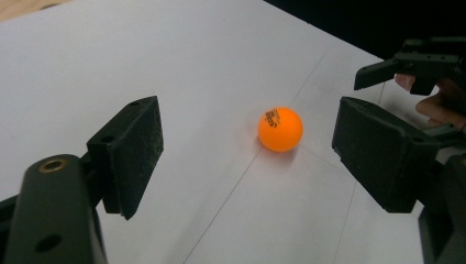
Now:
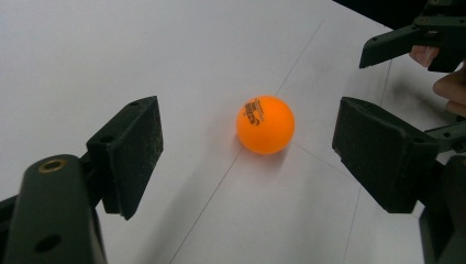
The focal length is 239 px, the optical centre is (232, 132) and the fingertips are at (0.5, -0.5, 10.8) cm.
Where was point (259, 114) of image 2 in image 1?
[276, 119]
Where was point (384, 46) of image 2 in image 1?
[372, 74]
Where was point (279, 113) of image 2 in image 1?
[292, 120]
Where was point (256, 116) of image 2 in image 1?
[274, 120]
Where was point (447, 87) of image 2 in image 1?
[427, 107]
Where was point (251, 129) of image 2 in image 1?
[270, 130]
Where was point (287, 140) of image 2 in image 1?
[297, 141]
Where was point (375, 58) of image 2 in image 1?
[366, 83]
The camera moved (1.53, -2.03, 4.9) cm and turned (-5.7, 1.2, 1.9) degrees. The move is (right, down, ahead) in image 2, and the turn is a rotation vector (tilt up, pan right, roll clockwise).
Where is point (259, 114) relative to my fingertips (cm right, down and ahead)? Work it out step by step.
Match in image 1: (276, 119)
Lens distortion: small
With the camera's turn undone = (276, 119) rotated by (5.7, -1.2, -1.9) degrees = (270, 94)
Disparity in y = 94 - 114 = -20 px
Pixels from centre = 94 - 132 = -38 px
Depth = (focal length × move down - pixels from centre × move ahead) / disparity = (239 × (-2.03) - (-38) × 4.9) / (-20) = (-485.17 - (-186.2)) / (-20) = -298.97 / (-20) = 14.9 cm
Right of the camera = (x - centre x) × depth / focal length = (259 - 232) × 14.9 / 239 = 1.7 cm
Down from the camera = (y - centre y) × depth / focal length = (114 - 132) × 14.9 / 239 = -1.1 cm
Offset = (right, down, depth) - fingertips = (1.7, -1.1, 14.9) - (0.5, -0.5, 10.8) = (1.2, -0.6, 4.1) cm
Between the fingers? no
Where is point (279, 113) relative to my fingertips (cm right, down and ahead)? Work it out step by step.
Match in image 1: (292, 120)
Lens distortion: small
With the camera's turn undone = (292, 120) rotated by (5.7, -1.2, -1.9) degrees = (286, 94)
Disparity in y = 94 - 113 = -19 px
Pixels from centre = 94 - 132 = -38 px
Depth = (focal length × move down - pixels from centre × move ahead) / disparity = (239 × (-2.03) - (-38) × 4.9) / (-19) = (-485.17 - (-186.2)) / (-19) = -298.97 / (-19) = 15.7 cm
Right of the camera = (x - centre x) × depth / focal length = (279 - 232) × 15.7 / 239 = 3.1 cm
Down from the camera = (y - centre y) × depth / focal length = (113 - 132) × 15.7 / 239 = -1.2 cm
Offset = (right, down, depth) - fingertips = (3.1, -1.2, 15.7) - (0.5, -0.5, 10.8) = (2.6, -0.7, 4.9) cm
Between the fingers? no
